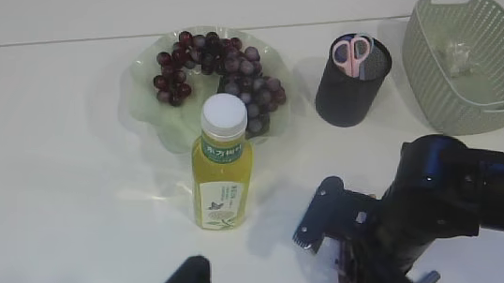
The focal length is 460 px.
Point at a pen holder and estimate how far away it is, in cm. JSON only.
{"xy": [348, 96], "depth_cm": 60.5}
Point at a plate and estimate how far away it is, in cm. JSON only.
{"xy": [142, 111], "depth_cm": 58.3}
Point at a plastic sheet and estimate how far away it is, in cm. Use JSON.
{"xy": [458, 52], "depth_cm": 70.8}
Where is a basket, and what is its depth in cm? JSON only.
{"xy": [503, 87], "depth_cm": 70.4}
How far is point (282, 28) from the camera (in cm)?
74.5
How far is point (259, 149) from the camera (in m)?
0.62
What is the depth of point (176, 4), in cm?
74.0
